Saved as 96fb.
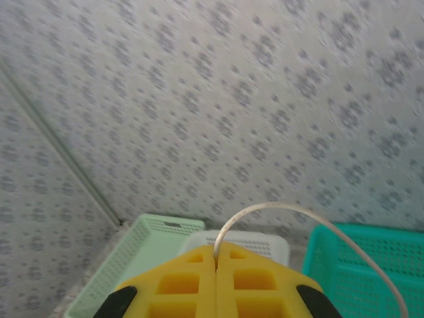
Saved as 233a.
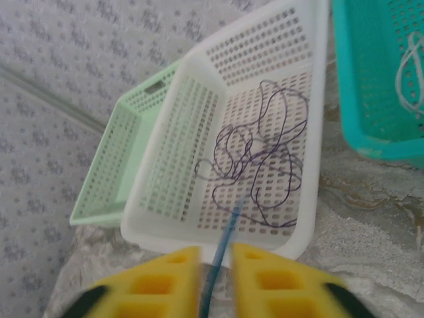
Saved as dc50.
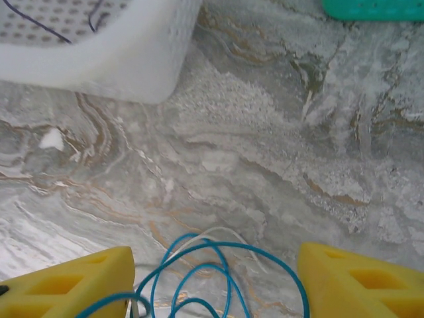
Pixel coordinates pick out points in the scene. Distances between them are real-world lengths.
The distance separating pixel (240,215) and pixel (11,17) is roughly 10.5 in.
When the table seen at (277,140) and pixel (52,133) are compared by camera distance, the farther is pixel (52,133).
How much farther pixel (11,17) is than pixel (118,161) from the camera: 1.8 in.
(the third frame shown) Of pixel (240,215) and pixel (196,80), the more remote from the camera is pixel (196,80).
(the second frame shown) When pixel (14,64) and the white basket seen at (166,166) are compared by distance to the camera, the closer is the white basket seen at (166,166).
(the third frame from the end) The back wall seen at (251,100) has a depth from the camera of 18.8 in.
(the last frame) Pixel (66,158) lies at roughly 7.6 in from the camera.
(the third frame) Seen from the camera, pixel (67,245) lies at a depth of 7.0 in.
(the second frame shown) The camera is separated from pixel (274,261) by 3.0 in.
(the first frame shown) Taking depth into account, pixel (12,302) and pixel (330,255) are 34.2 in apart.
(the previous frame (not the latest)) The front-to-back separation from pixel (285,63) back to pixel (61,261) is 10.8 in.
